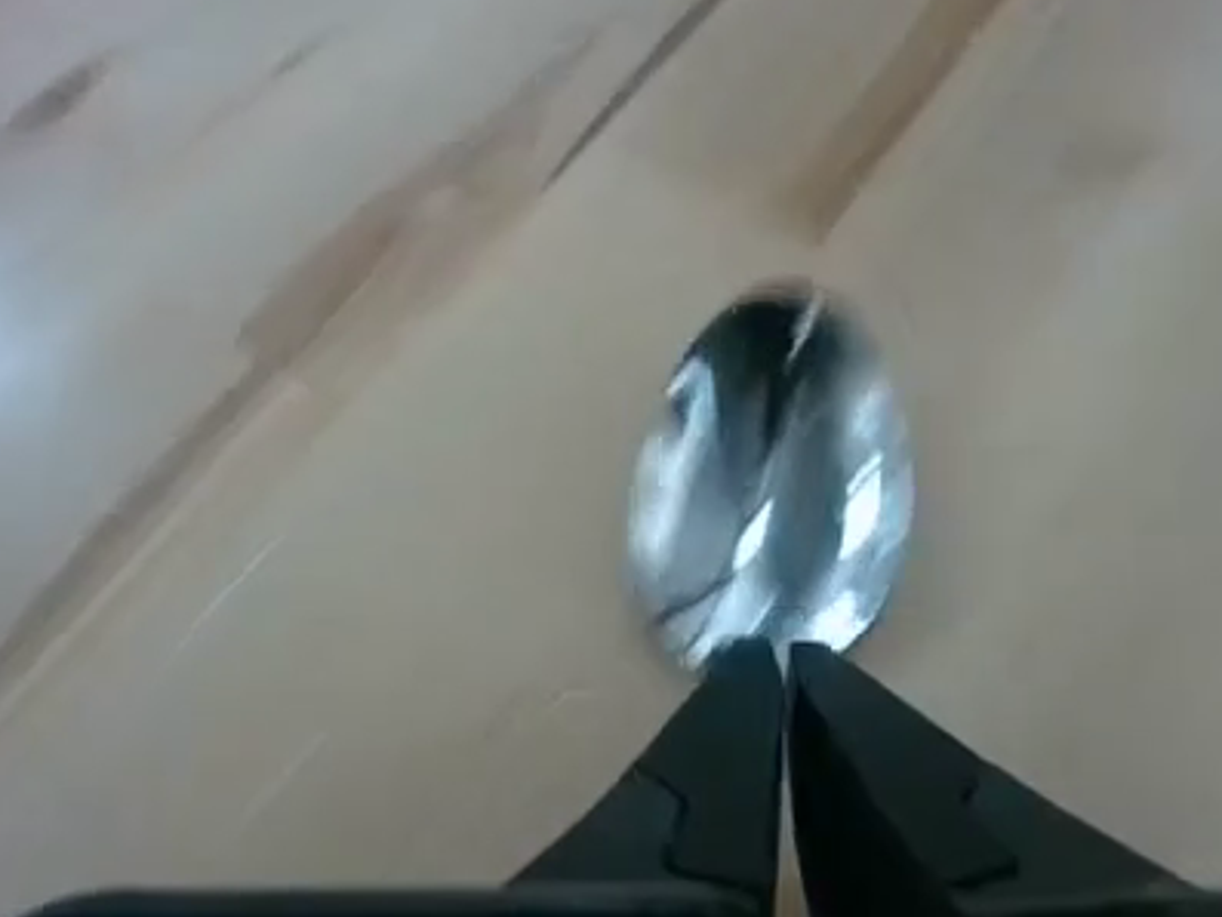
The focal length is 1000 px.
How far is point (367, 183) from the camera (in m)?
0.165
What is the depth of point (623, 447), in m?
0.143
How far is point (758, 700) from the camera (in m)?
0.088
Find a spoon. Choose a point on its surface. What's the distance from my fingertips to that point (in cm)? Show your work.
Where the fingertips would meet: pixel (784, 681), depth ~ 11.0 cm
Spoon: pixel (771, 515), depth ~ 13.2 cm
Ahead = object depth - fingertip depth = 13.2 - 11.0 = 2.2 cm
Right of the fingertips ~ 0.0 cm
Down from the fingertips ~ -1.8 cm
Distance = sqrt(ahead**2 + right**2 + down**2) = sqrt(2.2**2 + 0.0**2 + (-1.8)**2) = 2.8 cm
